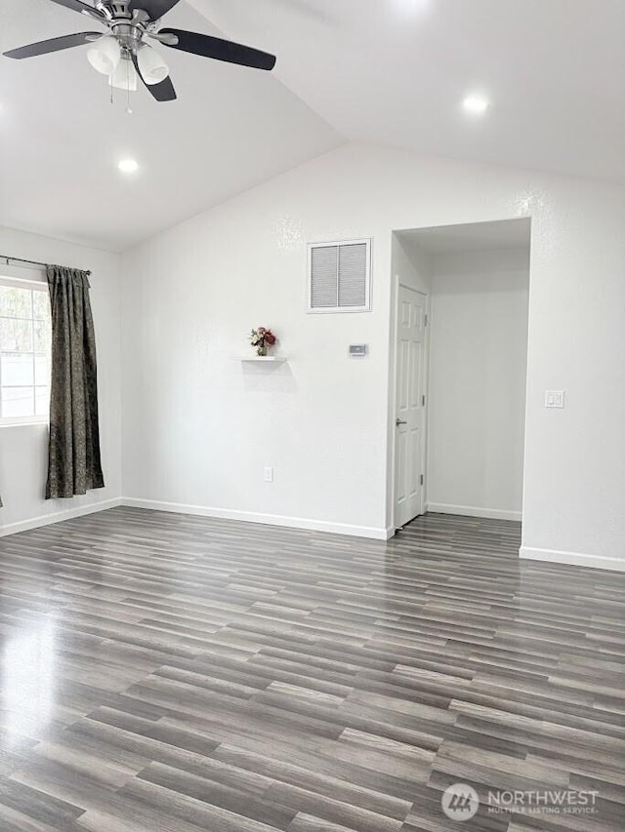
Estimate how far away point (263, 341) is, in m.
5.688
